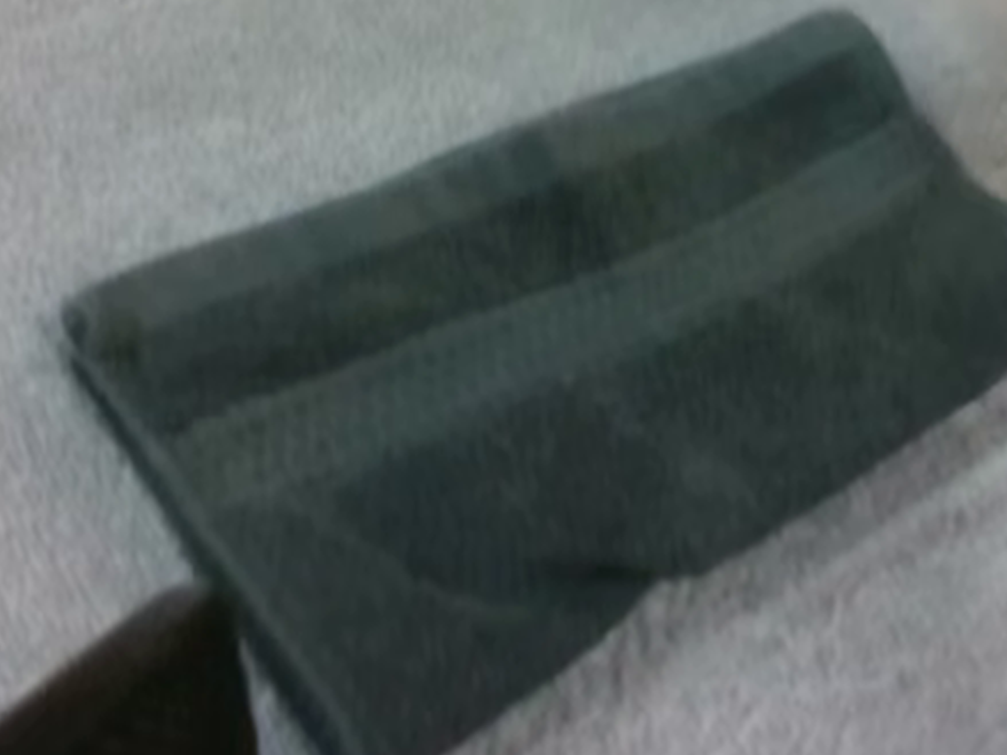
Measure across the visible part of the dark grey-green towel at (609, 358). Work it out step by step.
Real span ≈ 13.3 cm
Endpoints: (469, 147), (737, 550)
Span in the image = √((737 - 469)² + (550 - 147)²) = 484 px
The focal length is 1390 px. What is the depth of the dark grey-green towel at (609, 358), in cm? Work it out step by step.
Depth = focal length × real span / span in the image = 1390 × 13.3 / 484 = 38.2 cm
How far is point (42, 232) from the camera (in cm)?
33.3
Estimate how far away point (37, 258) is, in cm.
32.9
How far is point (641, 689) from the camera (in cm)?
34.0
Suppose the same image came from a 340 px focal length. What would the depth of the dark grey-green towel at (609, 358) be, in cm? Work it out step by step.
Depth = focal length × real span / span in the image = 340 × 13.3 / 484 = 9.3 cm
